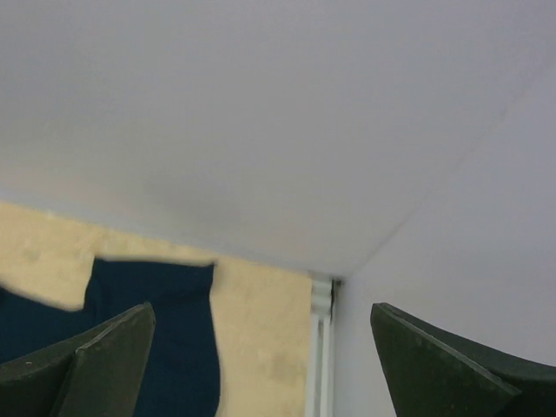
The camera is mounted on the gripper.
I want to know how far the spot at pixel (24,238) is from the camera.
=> approximately 510 millimetres
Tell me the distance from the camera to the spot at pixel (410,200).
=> approximately 443 millimetres
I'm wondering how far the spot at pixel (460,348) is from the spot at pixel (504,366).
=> approximately 15 millimetres
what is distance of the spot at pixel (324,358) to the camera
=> approximately 540 millimetres
